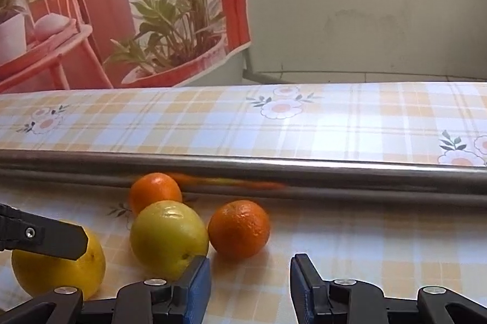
[request] Which of the yellow lemon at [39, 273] or the orange at [240, 224] survives longer if the picture is cropped downward from its top?
[reply] The yellow lemon
[request] To guard the orange at [240, 224] against a sideways collision with the yellow lemon, on which side of the orange at [240, 224] should a bumper go, left or right?
[reply] Left
[request] In a swap of the yellow lemon and the orange at [240, 224], is the yellow lemon's trip across the image toward the left or right?
[reply] Right
[request] Suppose a haze effect is added that grows stronger toward the top of the picture; which of the orange at [240, 224] or the yellow lemon looks hazier?
[reply] The orange
